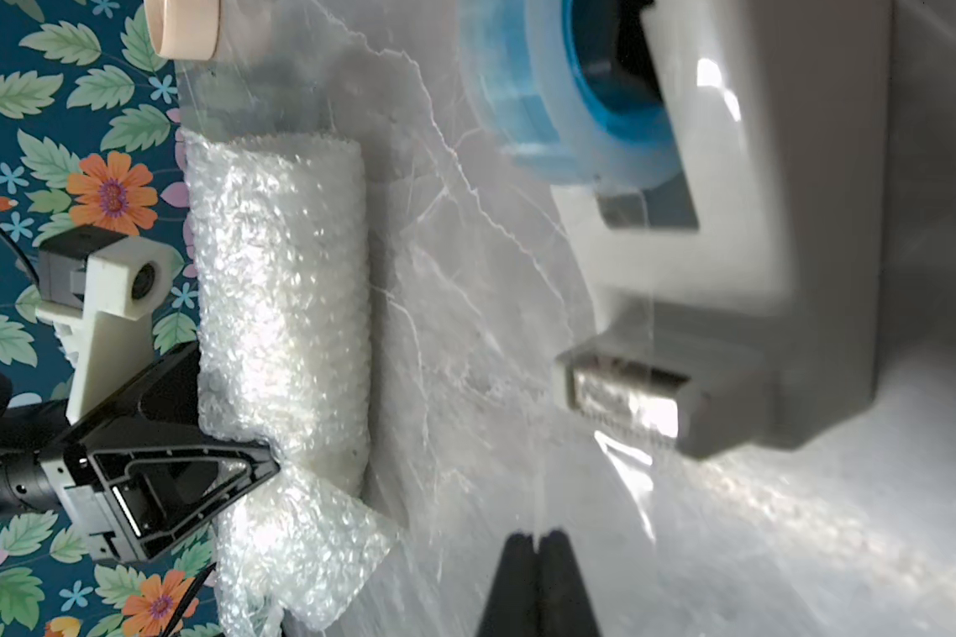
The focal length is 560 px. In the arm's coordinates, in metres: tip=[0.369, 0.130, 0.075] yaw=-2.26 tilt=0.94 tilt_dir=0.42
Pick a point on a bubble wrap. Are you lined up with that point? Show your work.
Bubble wrap: at (280, 190)
Spot straight below the gripper: (728, 454)
Offset right in the picture: about -0.166 m
Offset up in the picture: about 0.056 m
Picture right, in the arm's axes = (cos(yaw), sin(yaw)) = (cos(-2.26), sin(-2.26)) = (-0.636, -0.772)
Picture up, in the arm's axes = (-sin(yaw), cos(yaw)) = (0.772, -0.636)
Move = offset right * picture right + offset up * picture up = -0.166 * (-0.636, -0.772) + 0.056 * (0.772, -0.636) = (0.149, 0.093) m
New position = tip + move = (0.369, 0.130) + (0.149, 0.093) = (0.518, 0.223) m
Length of the move = sqrt(0.149^2 + 0.093^2) = 0.176 m
Lined up (within 0.02 m)? 0.176 >= 0.02, so no
